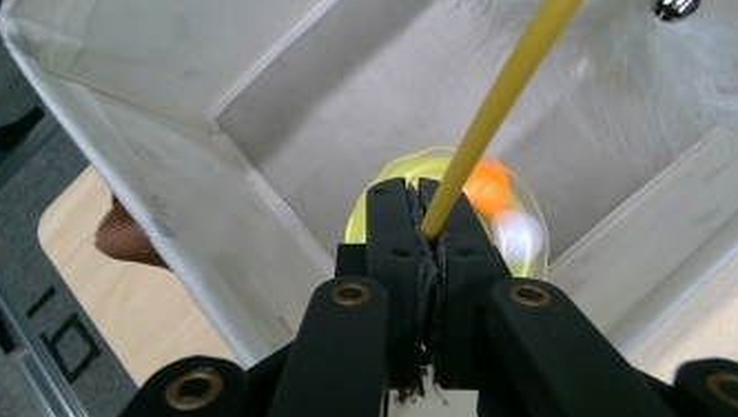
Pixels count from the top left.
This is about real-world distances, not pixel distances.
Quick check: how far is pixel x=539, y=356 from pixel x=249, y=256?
21.1 centimetres
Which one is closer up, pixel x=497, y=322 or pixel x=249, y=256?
pixel x=497, y=322
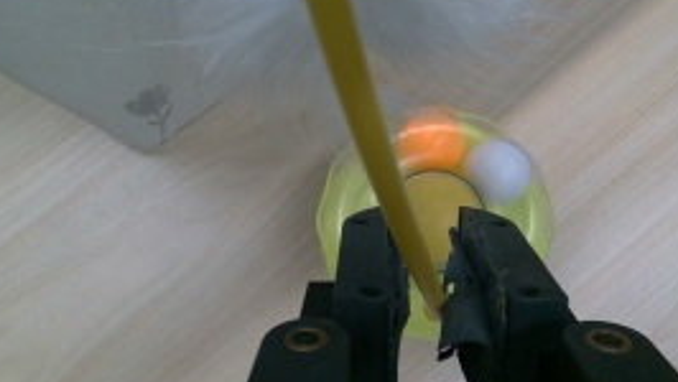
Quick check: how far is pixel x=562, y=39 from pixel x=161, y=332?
23.1 centimetres
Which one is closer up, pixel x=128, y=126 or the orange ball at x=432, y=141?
the orange ball at x=432, y=141
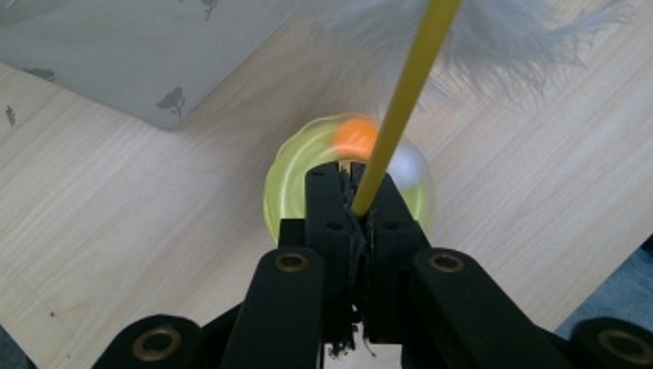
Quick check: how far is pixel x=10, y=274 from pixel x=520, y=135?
37.7 centimetres
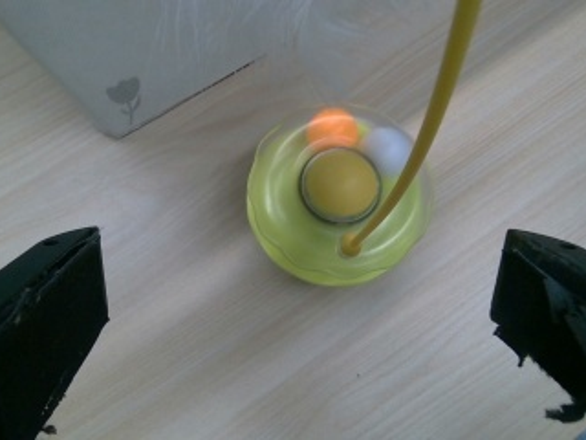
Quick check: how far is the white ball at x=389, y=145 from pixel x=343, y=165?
2.4 centimetres
